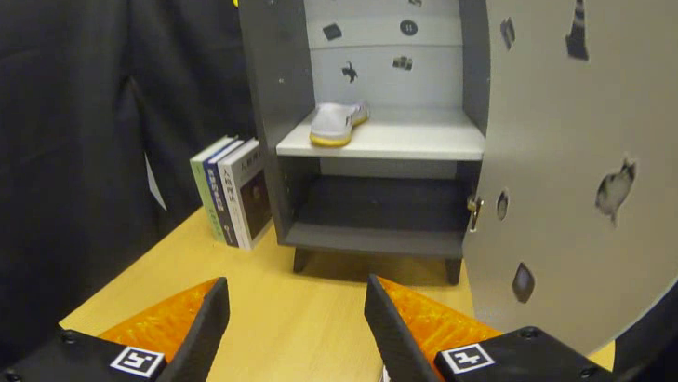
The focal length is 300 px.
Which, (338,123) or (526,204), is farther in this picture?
(338,123)

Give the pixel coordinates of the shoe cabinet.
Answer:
[266, 76]

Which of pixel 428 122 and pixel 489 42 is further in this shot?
pixel 428 122

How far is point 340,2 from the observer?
558 millimetres

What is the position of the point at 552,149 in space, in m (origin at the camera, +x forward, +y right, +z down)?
(0.231, 0.201, -0.037)

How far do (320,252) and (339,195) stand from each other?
155 mm

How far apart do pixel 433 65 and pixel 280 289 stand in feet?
2.073

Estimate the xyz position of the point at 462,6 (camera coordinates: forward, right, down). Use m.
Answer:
(0.469, 0.265, -0.407)

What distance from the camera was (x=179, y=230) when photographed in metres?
0.772

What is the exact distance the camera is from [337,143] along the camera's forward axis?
0.474 meters

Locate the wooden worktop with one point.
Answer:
(293,347)

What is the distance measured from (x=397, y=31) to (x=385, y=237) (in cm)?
49.3

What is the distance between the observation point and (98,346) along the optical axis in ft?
0.199

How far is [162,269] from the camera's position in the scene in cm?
63.3

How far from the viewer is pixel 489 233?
1.306 ft

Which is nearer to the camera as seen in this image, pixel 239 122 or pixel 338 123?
pixel 338 123

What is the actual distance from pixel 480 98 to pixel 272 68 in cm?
37.0

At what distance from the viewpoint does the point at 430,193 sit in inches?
25.63

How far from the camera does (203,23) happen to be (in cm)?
69.5

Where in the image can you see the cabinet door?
(591, 115)
